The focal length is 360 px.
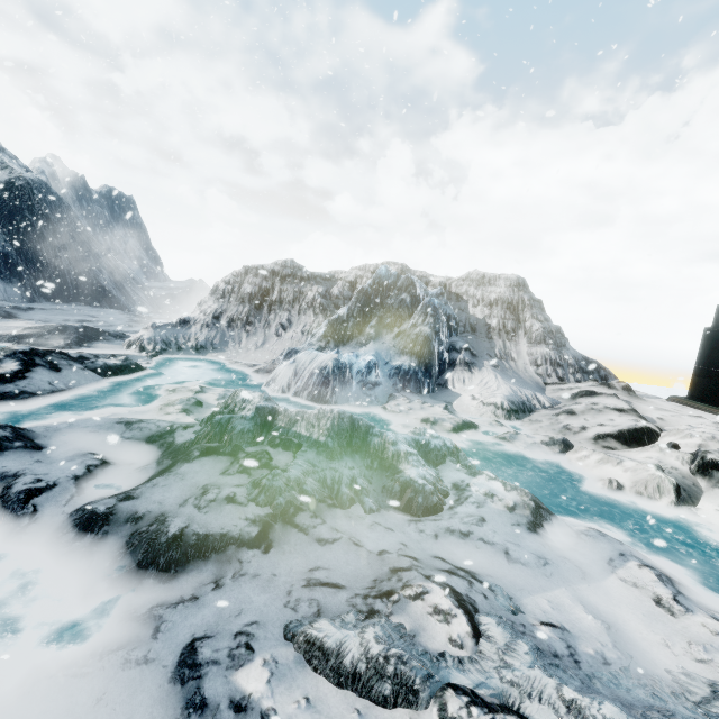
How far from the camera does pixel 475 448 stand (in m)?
9.15

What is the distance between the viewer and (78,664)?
3.00 metres

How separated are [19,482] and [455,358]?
43.9 ft

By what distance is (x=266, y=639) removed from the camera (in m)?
3.12

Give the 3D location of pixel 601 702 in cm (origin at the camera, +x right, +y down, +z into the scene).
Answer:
(177, 250, 262)

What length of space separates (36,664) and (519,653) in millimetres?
4092

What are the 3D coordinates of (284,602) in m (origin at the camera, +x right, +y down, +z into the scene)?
(-0.74, 2.40, 3.55)

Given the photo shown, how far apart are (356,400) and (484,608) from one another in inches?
311

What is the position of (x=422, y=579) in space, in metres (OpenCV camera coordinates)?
(0.68, 2.37, 3.87)

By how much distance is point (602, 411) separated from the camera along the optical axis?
1070cm

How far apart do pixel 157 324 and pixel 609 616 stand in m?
18.5

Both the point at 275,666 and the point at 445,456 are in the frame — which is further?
the point at 445,456

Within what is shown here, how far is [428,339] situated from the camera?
1494 centimetres

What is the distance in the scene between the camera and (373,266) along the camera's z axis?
22.1 metres

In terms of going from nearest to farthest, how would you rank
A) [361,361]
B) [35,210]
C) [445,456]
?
[445,456] < [361,361] < [35,210]

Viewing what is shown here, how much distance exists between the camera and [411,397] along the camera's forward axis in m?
12.7

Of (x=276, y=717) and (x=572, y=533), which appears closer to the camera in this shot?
(x=276, y=717)

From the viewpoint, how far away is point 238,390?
7.60 metres

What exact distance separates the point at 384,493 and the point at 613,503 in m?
4.93

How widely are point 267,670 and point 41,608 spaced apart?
2.56 m

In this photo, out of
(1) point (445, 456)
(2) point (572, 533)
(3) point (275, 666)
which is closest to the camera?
(3) point (275, 666)

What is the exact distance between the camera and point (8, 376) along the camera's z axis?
8750 mm

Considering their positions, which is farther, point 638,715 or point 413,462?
point 413,462
